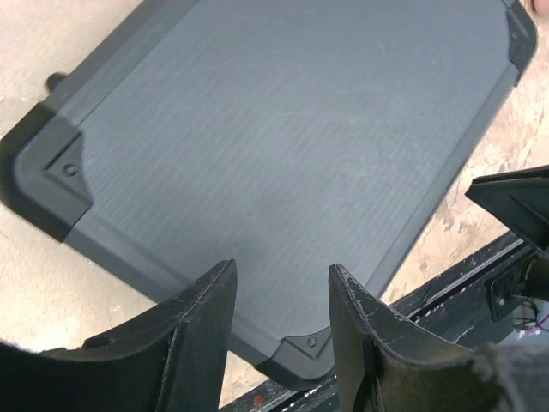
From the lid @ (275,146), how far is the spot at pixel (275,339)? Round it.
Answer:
11 cm
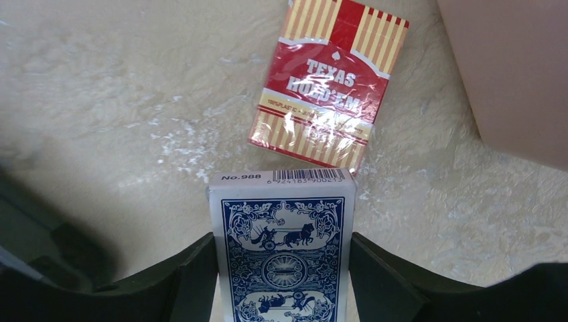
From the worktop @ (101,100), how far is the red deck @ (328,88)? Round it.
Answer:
14 cm
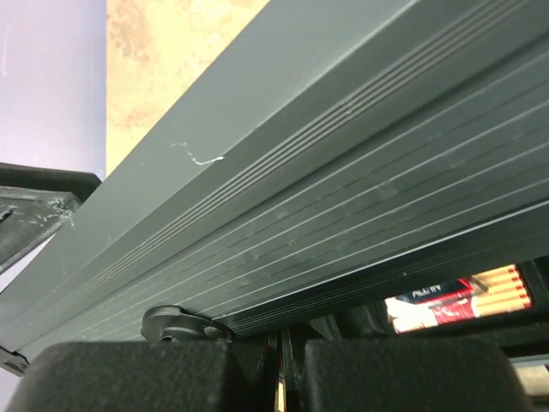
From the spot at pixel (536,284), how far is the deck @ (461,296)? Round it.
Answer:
4 cm
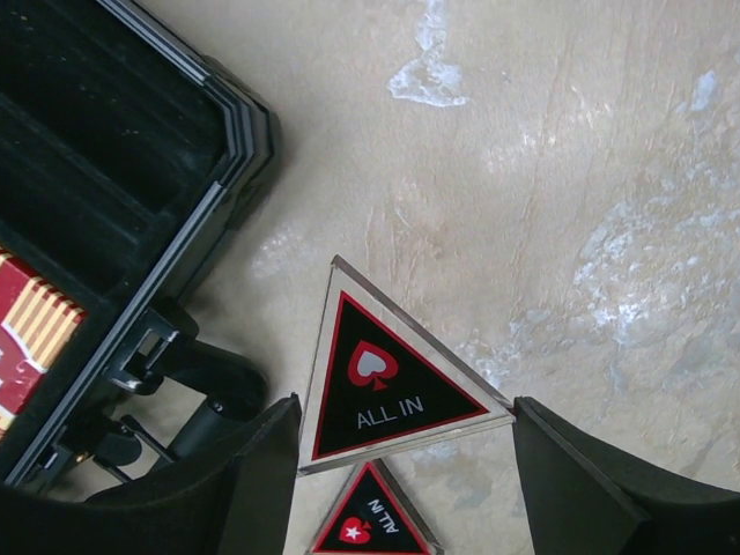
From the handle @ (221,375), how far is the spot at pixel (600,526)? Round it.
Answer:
17 cm
